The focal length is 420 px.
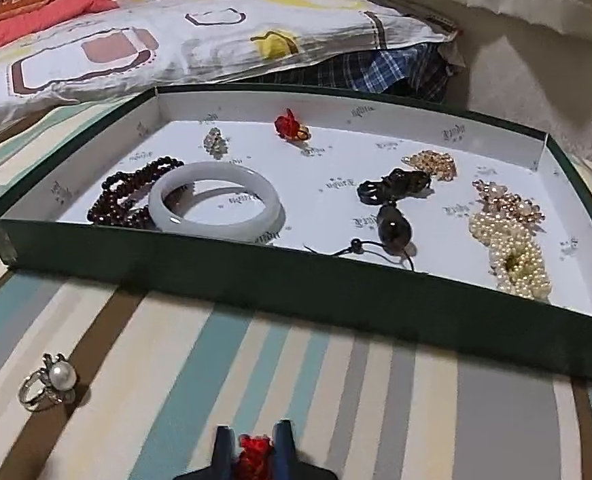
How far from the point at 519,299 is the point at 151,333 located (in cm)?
14.2

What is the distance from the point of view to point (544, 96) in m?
0.736

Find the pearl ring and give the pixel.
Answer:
(49, 383)

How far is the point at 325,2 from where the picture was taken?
885mm

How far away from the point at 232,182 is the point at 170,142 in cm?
9.9

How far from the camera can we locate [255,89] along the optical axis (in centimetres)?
32.5

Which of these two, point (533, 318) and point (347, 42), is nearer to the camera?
point (533, 318)

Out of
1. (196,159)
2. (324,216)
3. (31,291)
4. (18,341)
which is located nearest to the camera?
(18,341)

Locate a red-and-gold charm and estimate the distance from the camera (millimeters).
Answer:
(255,470), 107 millimeters

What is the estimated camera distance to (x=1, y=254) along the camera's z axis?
191 millimetres

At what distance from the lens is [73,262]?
0.587 feet

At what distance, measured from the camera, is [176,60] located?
637mm

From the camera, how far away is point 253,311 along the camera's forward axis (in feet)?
0.559

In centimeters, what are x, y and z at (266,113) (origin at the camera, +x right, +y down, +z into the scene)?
(-2.2, -10.6, 33.3)

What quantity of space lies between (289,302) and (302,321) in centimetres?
1.1

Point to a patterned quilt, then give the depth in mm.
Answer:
(100,49), 634 mm

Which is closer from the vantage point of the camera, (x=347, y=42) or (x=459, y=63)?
(x=347, y=42)

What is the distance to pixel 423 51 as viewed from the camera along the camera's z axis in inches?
32.06

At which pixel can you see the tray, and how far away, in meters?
(332, 286), 0.150 meters

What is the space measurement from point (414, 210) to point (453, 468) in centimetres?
15.0

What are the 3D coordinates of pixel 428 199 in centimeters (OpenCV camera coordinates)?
(8.1, -2.7, 24.6)
